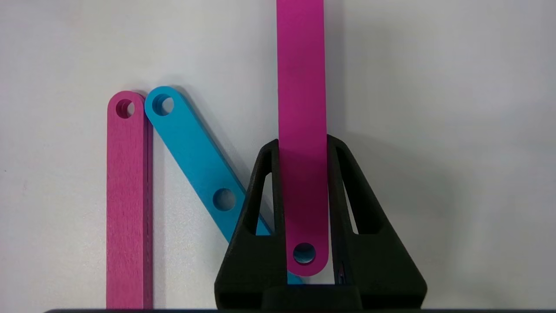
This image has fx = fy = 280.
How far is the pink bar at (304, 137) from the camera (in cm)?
11.1
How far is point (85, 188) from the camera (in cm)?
13.5
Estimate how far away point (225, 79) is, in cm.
13.0
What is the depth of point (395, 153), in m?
0.123
